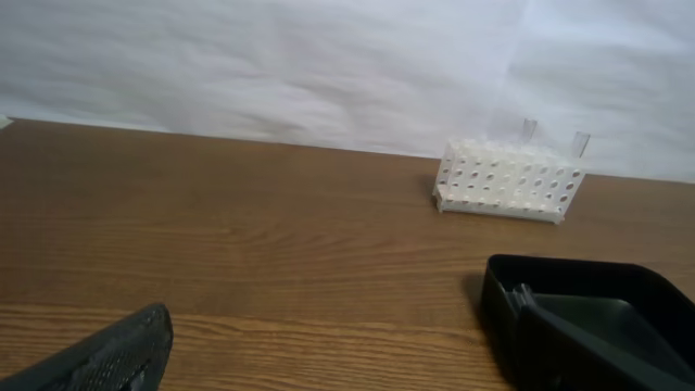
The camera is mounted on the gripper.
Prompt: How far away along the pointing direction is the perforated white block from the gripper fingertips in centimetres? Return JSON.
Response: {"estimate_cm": 36.3}

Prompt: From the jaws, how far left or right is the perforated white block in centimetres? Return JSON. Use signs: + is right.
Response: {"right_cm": 20.9}

